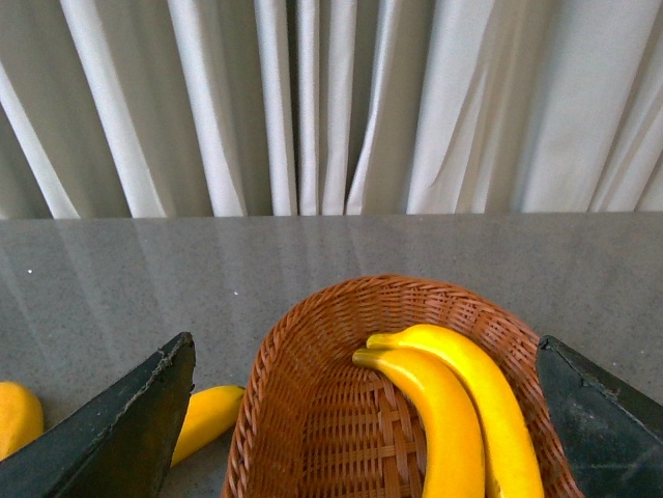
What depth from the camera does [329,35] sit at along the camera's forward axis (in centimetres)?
52.3

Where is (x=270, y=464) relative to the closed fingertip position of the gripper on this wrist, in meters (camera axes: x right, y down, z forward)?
(-0.049, 0.120, 0.179)

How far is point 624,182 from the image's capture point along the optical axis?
2.099 ft

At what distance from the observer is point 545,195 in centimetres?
66.1

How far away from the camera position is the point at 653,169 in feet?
2.059

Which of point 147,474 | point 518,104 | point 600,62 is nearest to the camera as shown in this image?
point 147,474

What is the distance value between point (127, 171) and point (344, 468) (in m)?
0.542

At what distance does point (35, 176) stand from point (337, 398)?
623mm

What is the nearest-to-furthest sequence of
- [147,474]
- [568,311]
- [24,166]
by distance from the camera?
[147,474] → [568,311] → [24,166]

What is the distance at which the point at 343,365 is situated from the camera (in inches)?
15.40

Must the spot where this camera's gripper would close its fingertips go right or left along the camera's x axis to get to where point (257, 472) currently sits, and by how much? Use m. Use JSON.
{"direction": "left", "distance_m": 0.055}

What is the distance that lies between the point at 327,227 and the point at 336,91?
0.201 metres

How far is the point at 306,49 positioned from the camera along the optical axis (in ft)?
1.726

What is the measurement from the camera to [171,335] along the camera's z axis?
44.9 centimetres

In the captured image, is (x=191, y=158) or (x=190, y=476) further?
(x=191, y=158)

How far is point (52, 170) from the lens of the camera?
0.625 m

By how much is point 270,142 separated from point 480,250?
344 millimetres

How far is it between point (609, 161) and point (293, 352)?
575 millimetres

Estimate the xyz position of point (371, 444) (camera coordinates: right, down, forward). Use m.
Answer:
(0.031, 0.149, 0.322)

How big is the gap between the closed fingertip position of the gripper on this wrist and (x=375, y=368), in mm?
283

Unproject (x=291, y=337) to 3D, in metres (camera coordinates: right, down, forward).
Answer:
(-0.035, 0.073, 0.361)

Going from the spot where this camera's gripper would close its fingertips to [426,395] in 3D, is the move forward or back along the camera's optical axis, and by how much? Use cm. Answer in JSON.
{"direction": "forward", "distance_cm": 21.6}

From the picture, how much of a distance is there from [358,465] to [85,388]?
26.9cm

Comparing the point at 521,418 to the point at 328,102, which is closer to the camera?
the point at 521,418

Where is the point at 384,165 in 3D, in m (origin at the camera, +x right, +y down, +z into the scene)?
(0.083, -0.138, 0.645)

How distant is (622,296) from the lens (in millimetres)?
499

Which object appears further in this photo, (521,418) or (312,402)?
(312,402)
